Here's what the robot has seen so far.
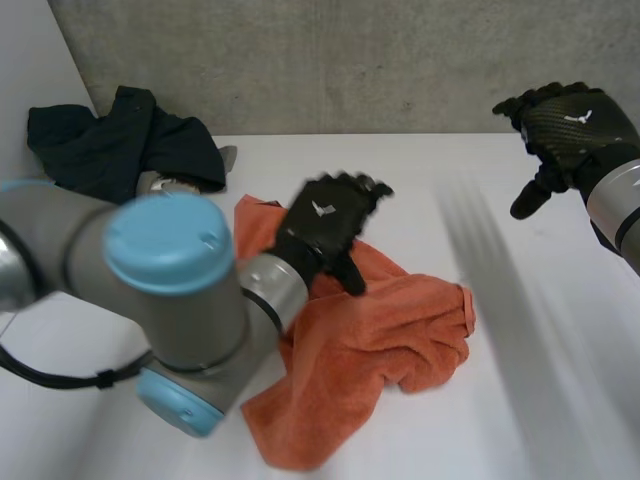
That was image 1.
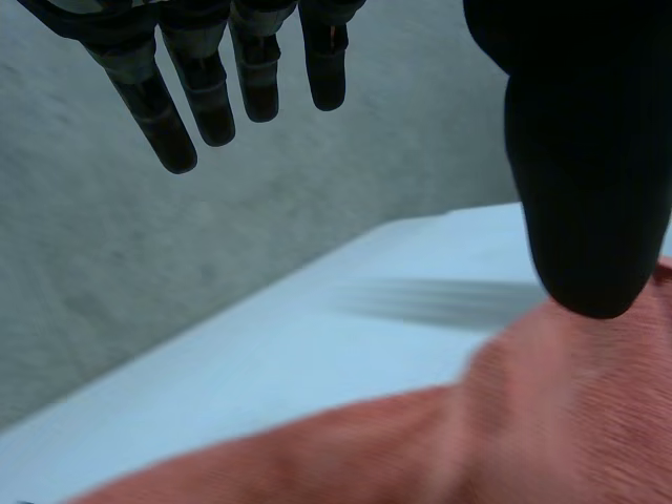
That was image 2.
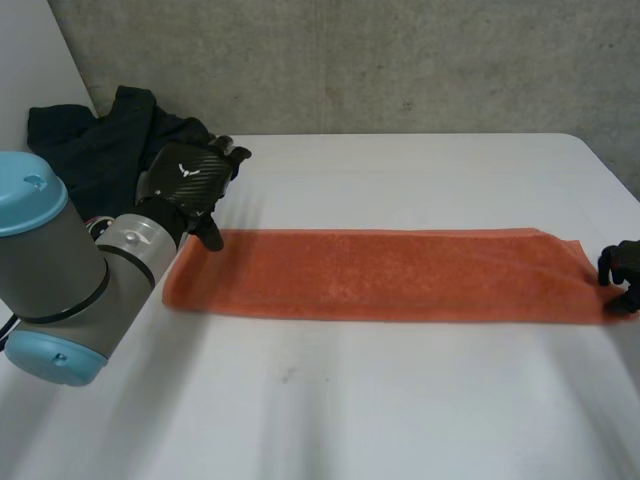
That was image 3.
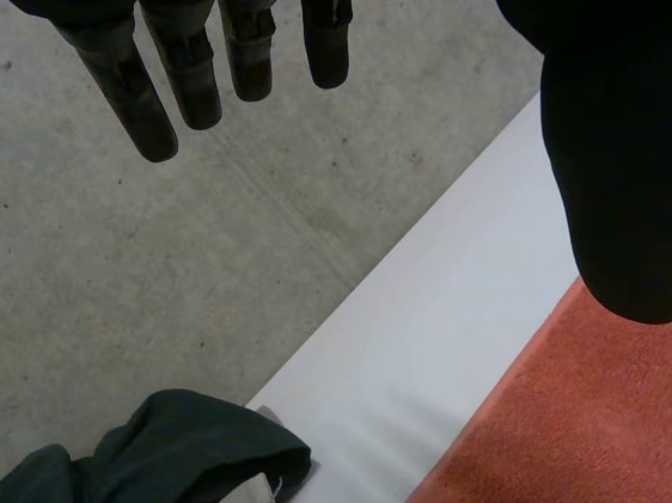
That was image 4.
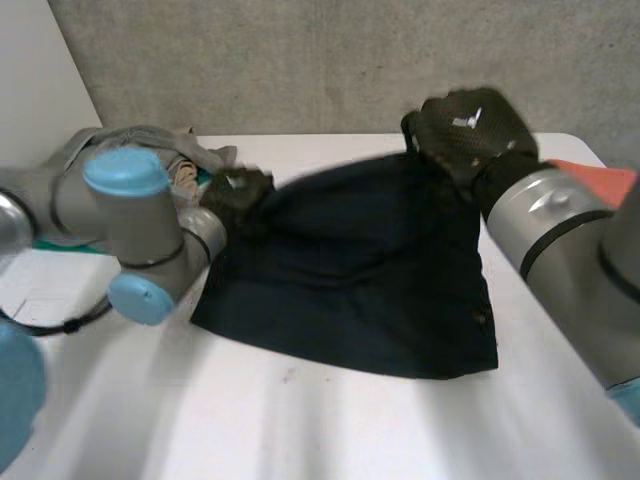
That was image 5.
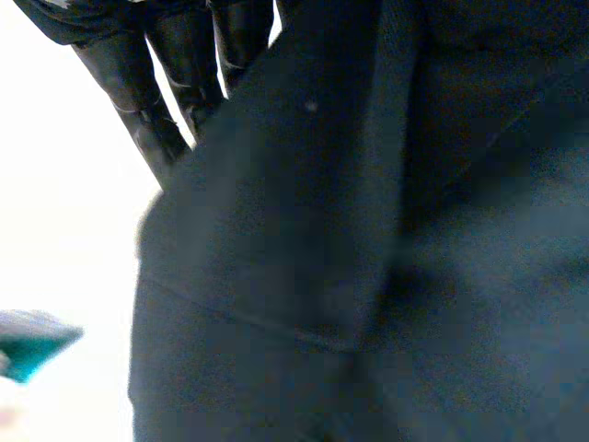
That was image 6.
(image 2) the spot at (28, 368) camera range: 535mm
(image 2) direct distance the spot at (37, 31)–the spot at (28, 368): 448mm
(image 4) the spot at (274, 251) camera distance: 652mm
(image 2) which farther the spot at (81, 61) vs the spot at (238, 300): the spot at (238, 300)
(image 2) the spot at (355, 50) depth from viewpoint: 913mm
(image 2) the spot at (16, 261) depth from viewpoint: 529mm
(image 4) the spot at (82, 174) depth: 566mm
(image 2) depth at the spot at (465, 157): 1175mm
